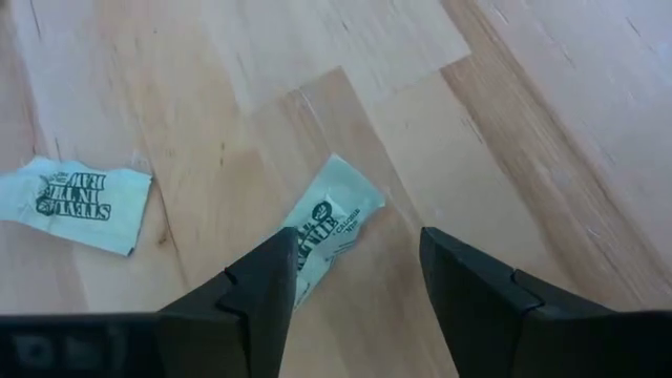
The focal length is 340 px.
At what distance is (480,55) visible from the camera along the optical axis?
121 millimetres

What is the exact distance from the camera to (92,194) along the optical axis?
0.136 m

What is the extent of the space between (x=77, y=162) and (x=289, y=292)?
121 millimetres

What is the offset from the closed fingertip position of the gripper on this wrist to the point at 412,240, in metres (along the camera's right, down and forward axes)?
(0.016, -0.001, 0.006)

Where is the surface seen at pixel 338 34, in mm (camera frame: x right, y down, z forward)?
(2, -60, 134)

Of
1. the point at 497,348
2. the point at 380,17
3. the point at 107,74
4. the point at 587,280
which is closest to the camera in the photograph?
the point at 497,348

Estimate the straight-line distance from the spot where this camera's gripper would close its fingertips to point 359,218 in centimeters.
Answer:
1.3

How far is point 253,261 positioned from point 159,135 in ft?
0.299

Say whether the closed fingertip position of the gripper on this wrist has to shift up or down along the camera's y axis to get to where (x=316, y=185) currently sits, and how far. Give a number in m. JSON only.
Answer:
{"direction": "up", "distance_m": 0.019}

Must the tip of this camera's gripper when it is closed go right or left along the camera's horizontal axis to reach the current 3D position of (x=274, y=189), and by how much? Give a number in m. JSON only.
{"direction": "left", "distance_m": 0.033}

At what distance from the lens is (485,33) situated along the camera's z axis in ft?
0.399

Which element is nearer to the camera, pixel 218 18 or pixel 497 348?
pixel 497 348

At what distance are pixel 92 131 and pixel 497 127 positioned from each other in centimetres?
16.5

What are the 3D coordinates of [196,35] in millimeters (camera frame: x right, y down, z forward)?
(-59, -66, 147)

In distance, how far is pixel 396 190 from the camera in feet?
0.391

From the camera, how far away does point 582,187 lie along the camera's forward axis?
0.107 metres

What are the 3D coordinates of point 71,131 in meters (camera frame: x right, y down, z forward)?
(-0.117, -0.025, 0.152)

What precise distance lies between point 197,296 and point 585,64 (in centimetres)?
13.5

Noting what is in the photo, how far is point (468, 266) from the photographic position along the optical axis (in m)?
0.081

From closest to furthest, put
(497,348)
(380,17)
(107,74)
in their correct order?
(497,348) < (380,17) < (107,74)

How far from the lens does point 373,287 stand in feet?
0.378

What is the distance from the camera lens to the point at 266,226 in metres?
0.126

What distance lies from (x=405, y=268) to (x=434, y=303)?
17 millimetres

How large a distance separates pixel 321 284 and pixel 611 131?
10.6 cm

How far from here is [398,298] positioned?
113mm

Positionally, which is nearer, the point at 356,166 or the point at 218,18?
the point at 356,166
